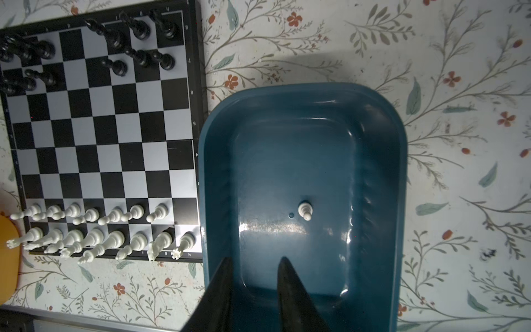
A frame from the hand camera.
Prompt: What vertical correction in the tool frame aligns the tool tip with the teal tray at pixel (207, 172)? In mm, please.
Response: Up: 5 mm

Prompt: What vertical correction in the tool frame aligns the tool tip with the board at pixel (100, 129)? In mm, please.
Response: Up: 18 mm

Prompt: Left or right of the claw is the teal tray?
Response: Left

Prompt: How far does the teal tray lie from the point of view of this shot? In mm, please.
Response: ~166 mm

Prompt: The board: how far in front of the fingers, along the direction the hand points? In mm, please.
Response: ~161 mm

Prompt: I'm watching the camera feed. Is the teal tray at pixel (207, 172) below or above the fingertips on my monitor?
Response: Above

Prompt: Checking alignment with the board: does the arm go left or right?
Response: Left

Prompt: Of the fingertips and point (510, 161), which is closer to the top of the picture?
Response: Point (510, 161)

